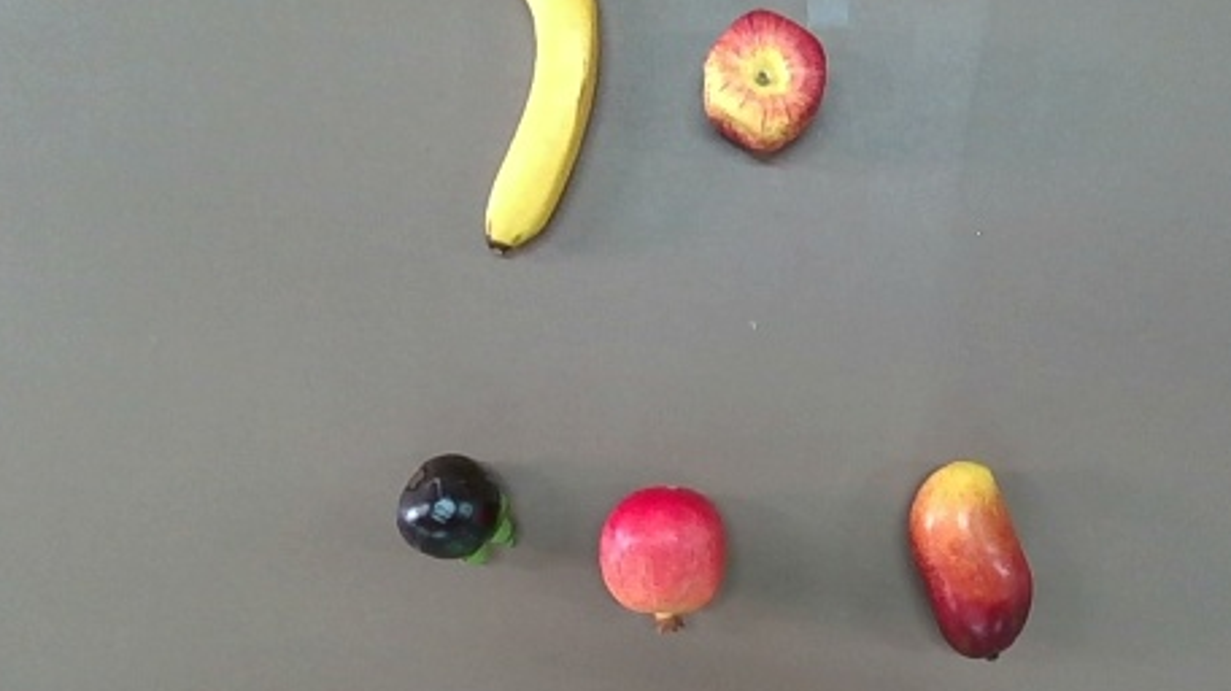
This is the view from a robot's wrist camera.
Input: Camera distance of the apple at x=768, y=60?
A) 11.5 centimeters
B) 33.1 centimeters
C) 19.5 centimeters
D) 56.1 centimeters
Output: D) 56.1 centimeters
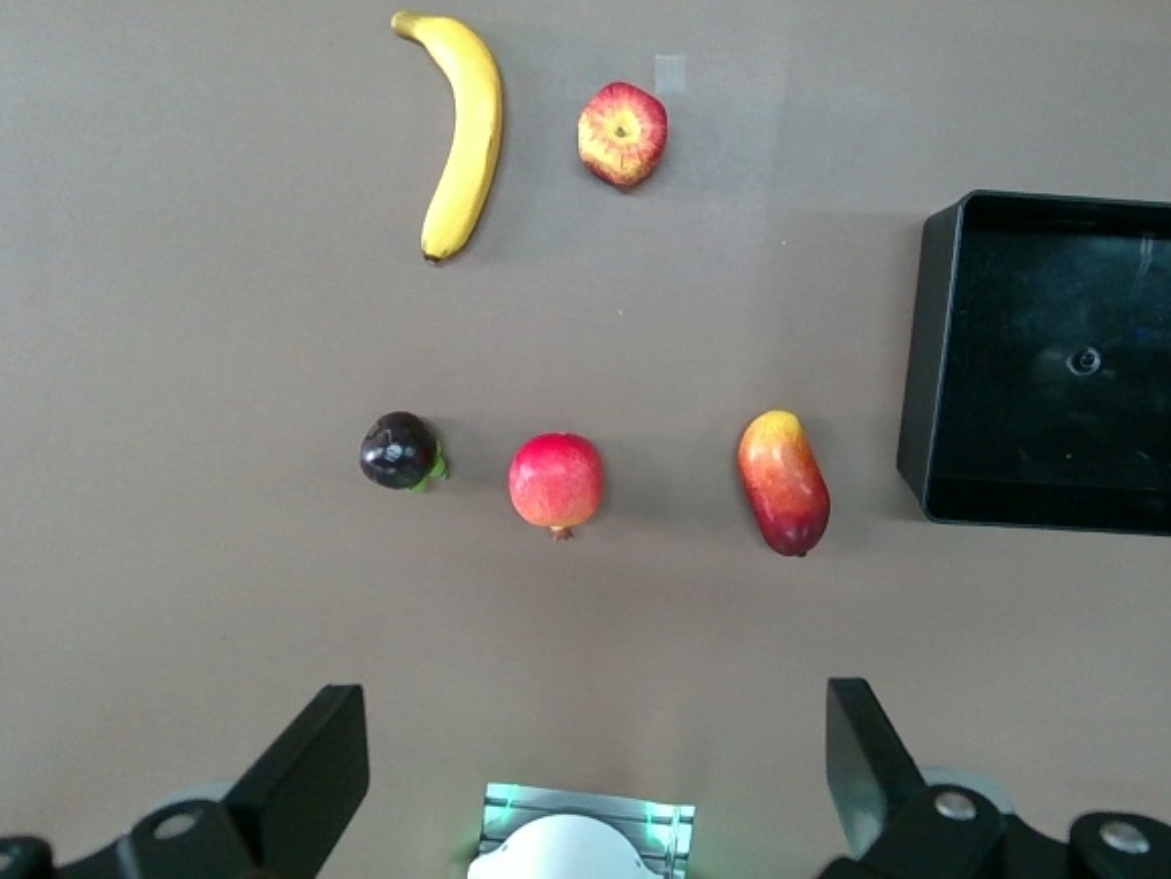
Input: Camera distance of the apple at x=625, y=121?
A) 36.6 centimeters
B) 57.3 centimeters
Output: B) 57.3 centimeters
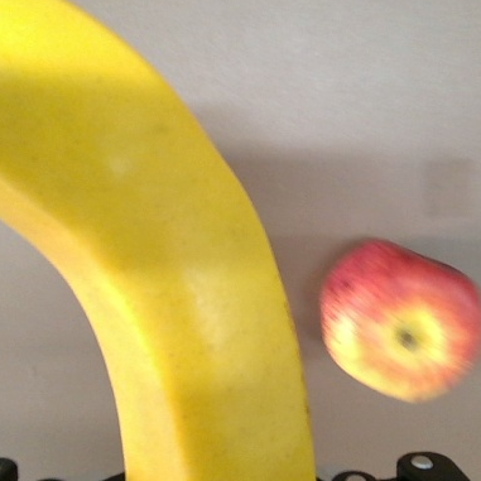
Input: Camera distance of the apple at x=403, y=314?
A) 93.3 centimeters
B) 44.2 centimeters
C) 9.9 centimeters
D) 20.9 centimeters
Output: D) 20.9 centimeters
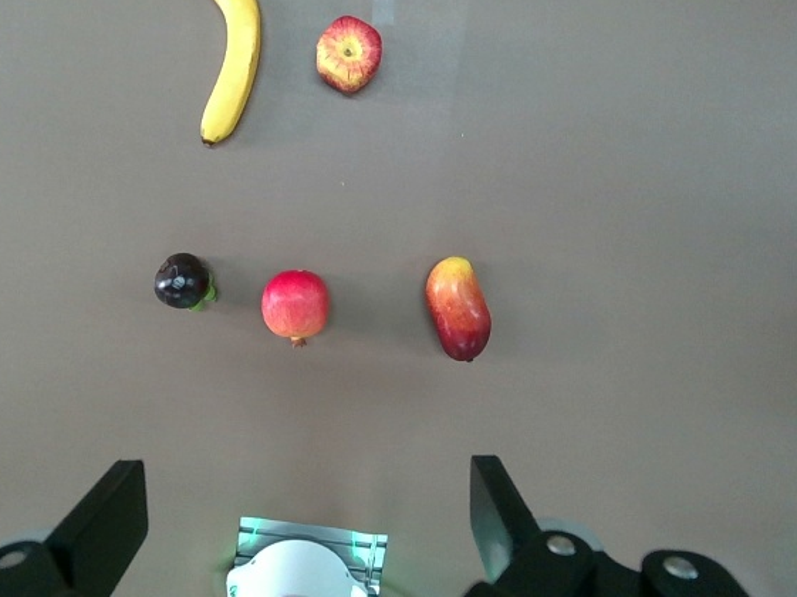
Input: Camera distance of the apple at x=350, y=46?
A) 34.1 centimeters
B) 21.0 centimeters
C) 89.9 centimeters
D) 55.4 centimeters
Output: D) 55.4 centimeters
